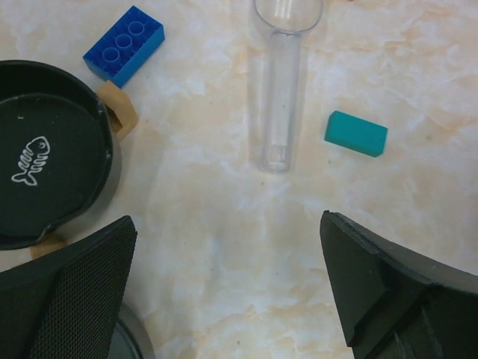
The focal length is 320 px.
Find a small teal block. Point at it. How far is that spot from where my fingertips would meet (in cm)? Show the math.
Where the fingertips would meet: at (231, 221), depth ~ 14.9 cm
Small teal block: at (352, 132), depth ~ 27.7 cm
Forward = object depth - fingertip depth = 27.7 - 14.9 = 12.8 cm
Right of the fingertips ~ 10.4 cm
Down from the fingertips ~ -6.0 cm
Straight-line distance = sqrt(forward**2 + right**2 + down**2) = sqrt(12.8**2 + 10.4**2 + (-6.0)**2) = 17.5 cm
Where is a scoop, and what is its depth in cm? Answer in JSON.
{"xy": [288, 16], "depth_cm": 31.3}
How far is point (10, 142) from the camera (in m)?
0.23
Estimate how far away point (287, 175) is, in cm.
27.5
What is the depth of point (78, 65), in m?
0.28
